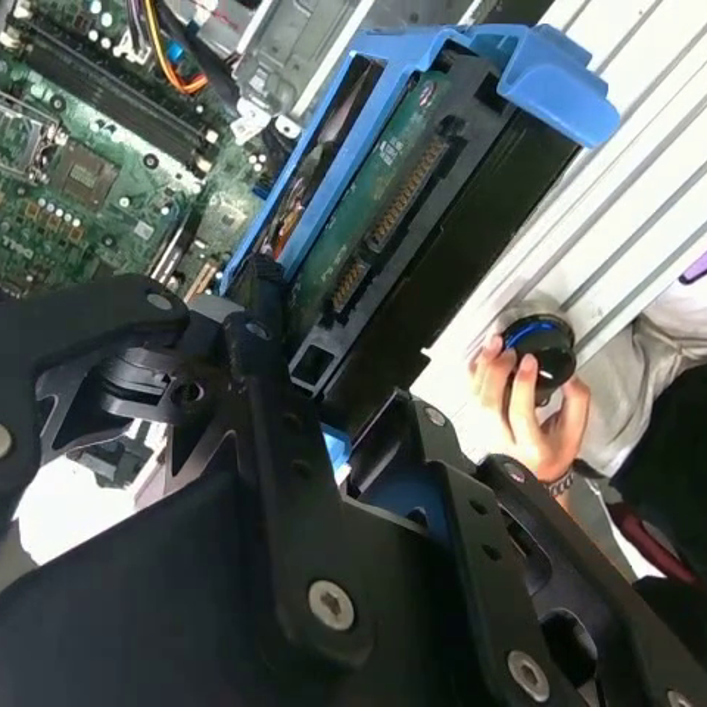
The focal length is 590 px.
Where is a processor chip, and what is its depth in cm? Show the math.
Pixel: (83, 176)
Opposite edges: (58, 162), (109, 188)
Span in the image = √((109 - 58)² + (188 - 162)²) = 57 px
True span ≈ 4.1 cm
Depth = focal length × true span / span in the image = 590 × 4.1 / 57 = 42.4 cm
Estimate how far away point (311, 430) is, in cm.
9.1
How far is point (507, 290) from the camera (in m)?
0.499
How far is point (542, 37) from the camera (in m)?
0.103
